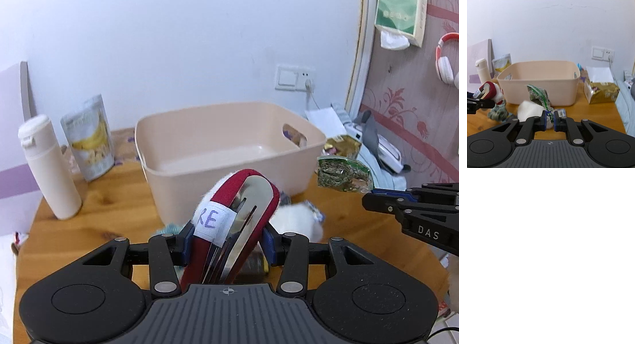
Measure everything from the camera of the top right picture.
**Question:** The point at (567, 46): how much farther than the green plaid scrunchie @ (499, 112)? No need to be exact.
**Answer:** 345 mm.

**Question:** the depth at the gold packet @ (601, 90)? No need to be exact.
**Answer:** 312 mm.

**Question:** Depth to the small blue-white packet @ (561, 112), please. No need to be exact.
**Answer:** 284 mm.

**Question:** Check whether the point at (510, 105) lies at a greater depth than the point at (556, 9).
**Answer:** No.

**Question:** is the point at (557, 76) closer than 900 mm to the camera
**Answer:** Yes.

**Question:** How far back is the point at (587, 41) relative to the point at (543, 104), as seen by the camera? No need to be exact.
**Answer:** 426 mm.

